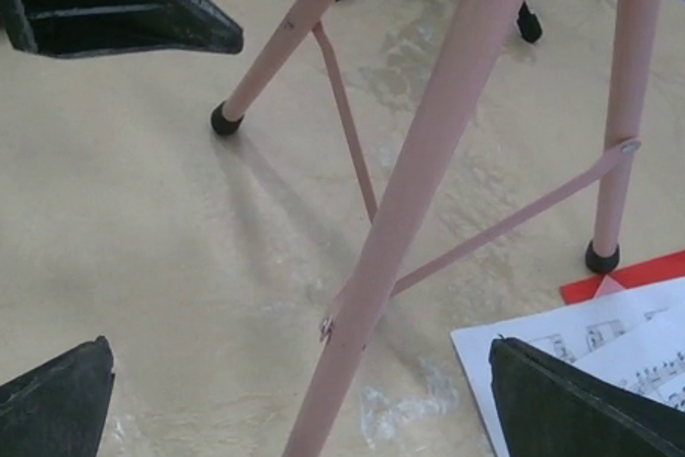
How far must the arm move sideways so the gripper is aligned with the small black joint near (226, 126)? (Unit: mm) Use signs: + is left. 50
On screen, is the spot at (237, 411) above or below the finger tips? below
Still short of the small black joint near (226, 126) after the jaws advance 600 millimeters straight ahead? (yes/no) no
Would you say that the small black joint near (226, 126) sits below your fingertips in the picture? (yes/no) no
